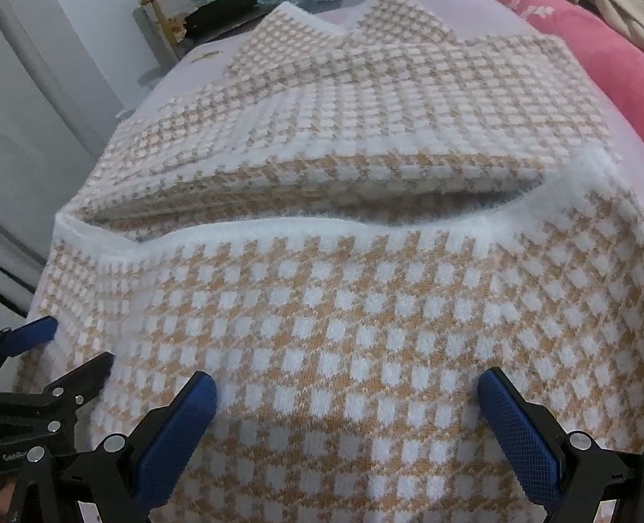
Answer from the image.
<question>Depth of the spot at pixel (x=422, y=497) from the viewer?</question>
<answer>Approx. 3 in.</answer>
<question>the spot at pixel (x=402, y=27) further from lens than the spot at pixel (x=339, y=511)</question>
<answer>Yes.</answer>
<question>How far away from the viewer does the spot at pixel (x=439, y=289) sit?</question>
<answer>Approx. 4 in.</answer>
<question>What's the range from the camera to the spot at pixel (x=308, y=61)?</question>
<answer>Approx. 8 in.</answer>
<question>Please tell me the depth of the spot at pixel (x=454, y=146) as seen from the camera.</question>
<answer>Approx. 5 in.</answer>
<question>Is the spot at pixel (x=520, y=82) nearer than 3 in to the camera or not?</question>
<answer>No.</answer>
